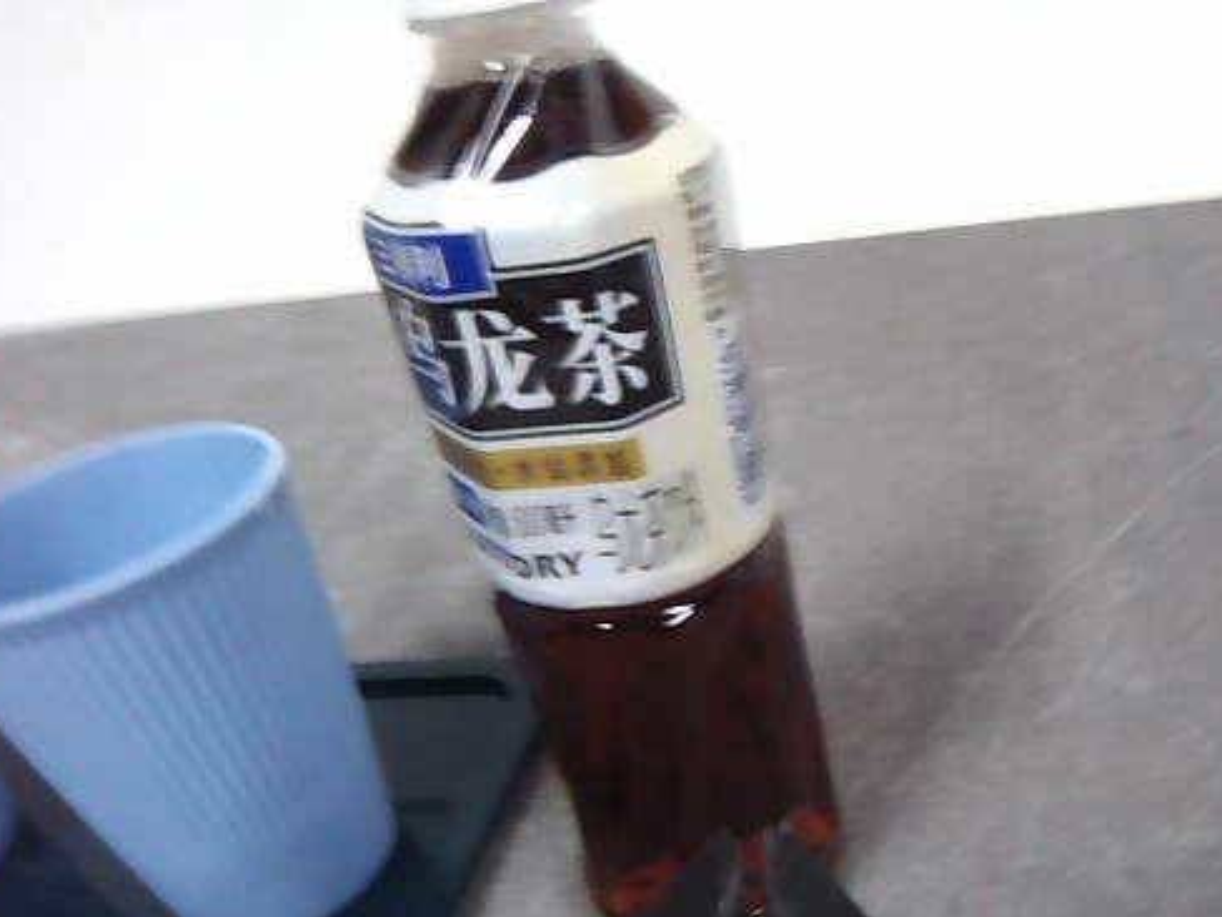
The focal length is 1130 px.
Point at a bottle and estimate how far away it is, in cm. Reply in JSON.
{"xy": [544, 219], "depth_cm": 17.1}
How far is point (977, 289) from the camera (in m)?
0.58
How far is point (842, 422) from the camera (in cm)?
47.9
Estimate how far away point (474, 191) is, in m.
0.17
